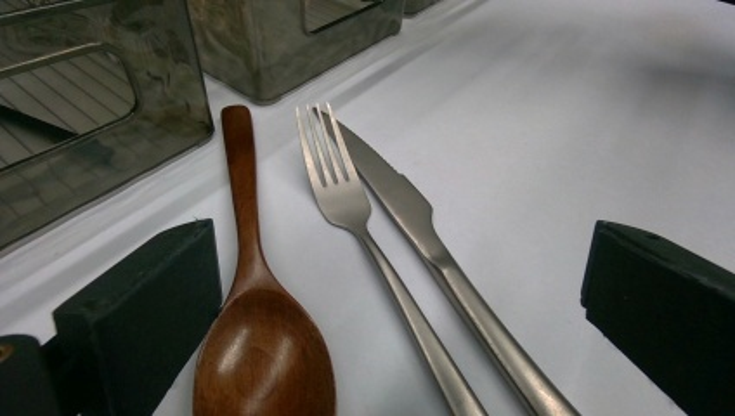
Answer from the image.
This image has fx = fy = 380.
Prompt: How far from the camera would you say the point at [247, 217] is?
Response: 16.1 centimeters

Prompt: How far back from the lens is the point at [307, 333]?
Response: 12.7 centimeters

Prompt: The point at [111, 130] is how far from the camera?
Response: 15.3 centimeters

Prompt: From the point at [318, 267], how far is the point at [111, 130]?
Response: 10.2 centimeters

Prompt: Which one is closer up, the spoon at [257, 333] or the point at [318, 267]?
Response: the spoon at [257, 333]

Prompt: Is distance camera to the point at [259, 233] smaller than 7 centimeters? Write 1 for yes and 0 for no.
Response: 0

